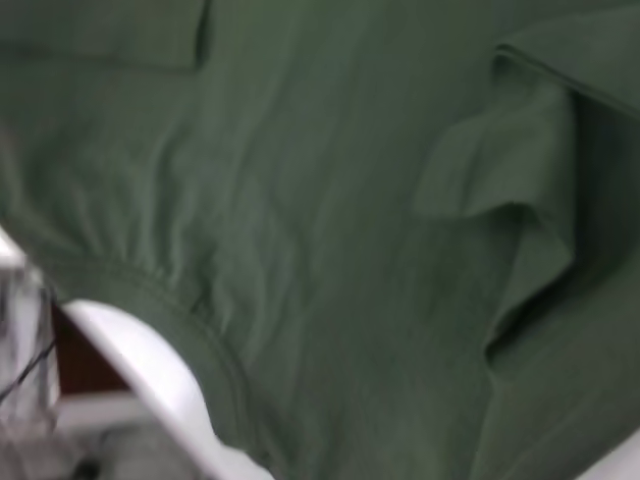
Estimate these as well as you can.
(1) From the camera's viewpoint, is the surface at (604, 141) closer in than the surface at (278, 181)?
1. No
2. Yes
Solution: 2.
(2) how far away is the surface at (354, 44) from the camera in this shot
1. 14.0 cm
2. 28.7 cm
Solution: 2.
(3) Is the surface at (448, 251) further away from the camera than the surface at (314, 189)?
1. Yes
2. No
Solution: 2.
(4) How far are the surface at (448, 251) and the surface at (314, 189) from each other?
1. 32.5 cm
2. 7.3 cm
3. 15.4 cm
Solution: 2.
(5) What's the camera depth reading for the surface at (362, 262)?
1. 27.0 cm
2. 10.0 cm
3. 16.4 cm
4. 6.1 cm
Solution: 1.
